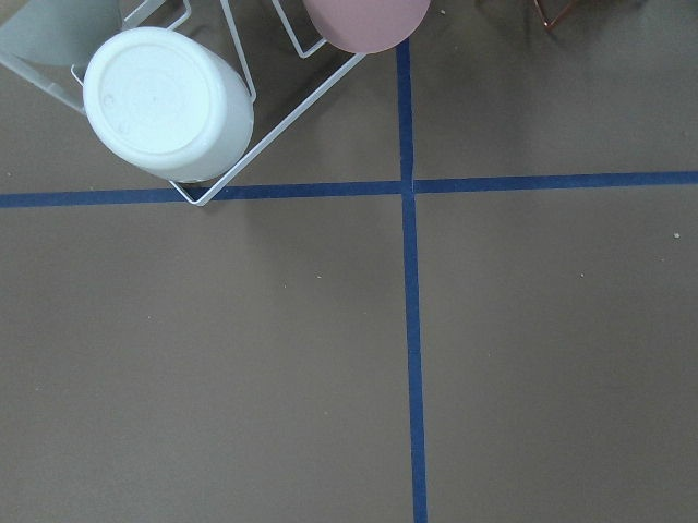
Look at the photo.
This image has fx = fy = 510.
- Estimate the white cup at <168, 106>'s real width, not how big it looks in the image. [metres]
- 0.055 metres
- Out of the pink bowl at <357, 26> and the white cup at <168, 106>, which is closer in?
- The white cup, I think.
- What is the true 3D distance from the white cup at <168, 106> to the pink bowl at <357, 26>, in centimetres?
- It's about 12.9 centimetres.
